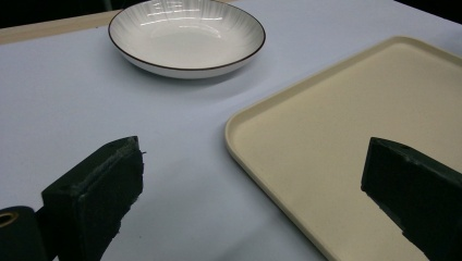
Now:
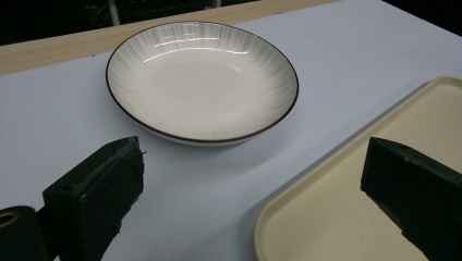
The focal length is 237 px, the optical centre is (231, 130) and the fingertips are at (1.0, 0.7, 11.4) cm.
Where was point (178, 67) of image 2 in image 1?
[167, 33]
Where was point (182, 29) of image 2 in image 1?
[170, 2]
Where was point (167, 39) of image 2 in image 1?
[157, 10]
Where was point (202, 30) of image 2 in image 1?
[187, 3]
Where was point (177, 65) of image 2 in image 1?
[166, 31]
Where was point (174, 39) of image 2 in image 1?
[163, 10]
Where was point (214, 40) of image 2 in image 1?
[198, 12]
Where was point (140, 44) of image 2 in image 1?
[135, 13]
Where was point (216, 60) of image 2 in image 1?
[199, 27]
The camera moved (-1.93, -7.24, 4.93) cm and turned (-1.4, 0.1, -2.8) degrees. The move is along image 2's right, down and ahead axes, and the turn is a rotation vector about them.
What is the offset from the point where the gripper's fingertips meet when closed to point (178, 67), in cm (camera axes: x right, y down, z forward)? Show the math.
In image 1: (167, 33)
Lens distortion: small
Corrected for the turn = (167, 33) rotated by (1.4, -0.1, 2.8) degrees = (171, 23)
Disparity in y = 23 - 67 = -44 px
Pixels from centre = 23 - 130 = -107 px
Depth = (focal length × move down - pixels from centre × move ahead) / disparity = (237 × (-7.24) - (-107) × 4.93) / (-44) = (-1715.88 - (-527.51)) / (-44) = -1188.37 / (-44) = 27.0 cm
Right of the camera = (x - centre x) × depth / focal length = (178 - 231) × 27.0 / 237 = -6.0 cm
Down from the camera = (y - centre y) × depth / focal length = (67 - 130) × 27.0 / 237 = -7.2 cm
From the fingertips = (right, down, depth) - fingertips = (-6.0, -7.2, 27.0) - (1.0, 0.7, 11.4) = (-7.0, -7.9, 15.6) cm
Would closing now pinch that exact spot? no
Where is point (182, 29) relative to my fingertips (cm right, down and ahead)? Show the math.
In image 1: (170, 2)
Lens distortion: small
Corrected for the turn = (170, 2) rotated by (1.4, -0.1, 2.8) degrees = (175, -9)
Disparity in y = -9 - 29 = -38 px
Pixels from centre = -9 - 130 = -139 px
Depth = (focal length × move down - pixels from centre × move ahead) / disparity = (237 × (-7.24) - (-139) × 4.93) / (-38) = (-1715.88 - (-685.27)) / (-38) = -1030.61 / (-38) = 27.1 cm
Right of the camera = (x - centre x) × depth / focal length = (182 - 231) × 27.1 / 237 = -5.6 cm
Down from the camera = (y - centre y) × depth / focal length = (29 - 130) × 27.1 / 237 = -11.5 cm
From the fingertips = (right, down, depth) - fingertips = (-5.6, -11.5, 27.1) - (1.0, 0.7, 11.4) = (-6.6, -12.2, 15.7) cm
Would closing now pinch that exact spot? no
